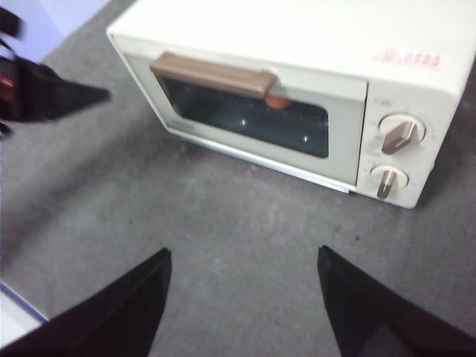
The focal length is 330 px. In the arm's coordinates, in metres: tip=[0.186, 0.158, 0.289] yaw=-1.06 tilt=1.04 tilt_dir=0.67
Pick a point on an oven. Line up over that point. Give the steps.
Oven: pixel (297, 82)
Where the gripper would land: below the picture
Error right in the picture ≈ 0.026 m
Error up in the picture ≈ 0.198 m
Picture right, in the arm's axes = (cos(yaw), sin(yaw)) = (cos(-1.06), sin(-1.06)) = (0.489, -0.872)
Picture up, in the arm's axes = (-sin(yaw), cos(yaw)) = (0.872, 0.489)
Move = error right × picture right + error up × picture up = 0.026 × (0.489, -0.872) + 0.198 × (0.872, 0.489) = (0.185, 0.074) m
New position = tip + move = (0.186, 0.158) + (0.185, 0.074) = (0.371, 0.232) m
Distance to move = √(0.185² + 0.074²) = 0.199 m
Lined up before moving (within 0.02 m)? 0.199 ≥ 0.02, so no
